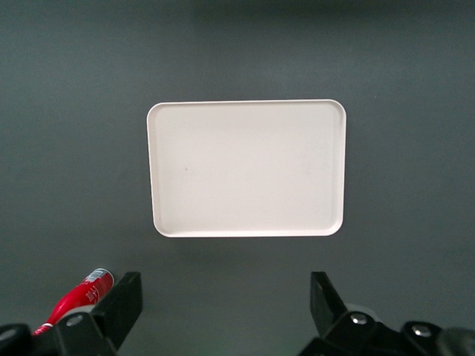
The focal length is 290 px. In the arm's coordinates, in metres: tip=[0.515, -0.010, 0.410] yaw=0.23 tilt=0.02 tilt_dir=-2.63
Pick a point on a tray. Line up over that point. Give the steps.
Tray: pixel (246, 167)
Where the gripper would land: (241, 177)
Error right in the picture ≈ 0.012 m
Error up in the picture ≈ 0.019 m
Picture right, in the arm's axes = (cos(yaw), sin(yaw)) = (cos(0.23), sin(0.23)) = (0.974, 0.228)
Picture up, in the arm's axes = (-sin(yaw), cos(yaw)) = (-0.228, 0.974)
Move = error right · picture right + error up · picture up = 0.012 · (0.974, 0.228) + 0.019 · (-0.228, 0.974) = (0.007, 0.021) m
Goal = tip + move = (0.515, -0.010) + (0.007, 0.021) = (0.522, 0.011) m
Distance to move = √(0.007² + 0.021²) = 0.022 m
Lined up before moving (within 0.02 m)? 0.022 ≥ 0.02, so no
